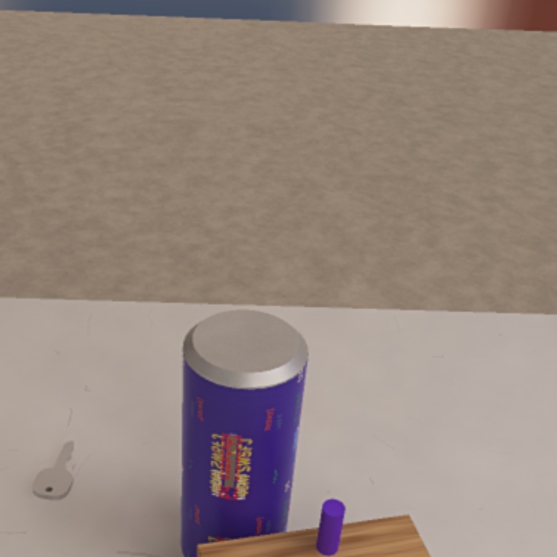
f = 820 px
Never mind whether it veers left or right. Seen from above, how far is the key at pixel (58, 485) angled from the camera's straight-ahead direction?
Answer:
4 deg.
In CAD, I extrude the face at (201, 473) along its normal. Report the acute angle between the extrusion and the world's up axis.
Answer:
90 deg.
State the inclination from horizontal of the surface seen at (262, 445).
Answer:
90 deg.
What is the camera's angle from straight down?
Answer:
59 deg.
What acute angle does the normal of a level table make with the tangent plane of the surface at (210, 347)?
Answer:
90 deg.
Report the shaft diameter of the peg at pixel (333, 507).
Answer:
1.0cm.
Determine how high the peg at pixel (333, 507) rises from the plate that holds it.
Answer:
2.6cm.
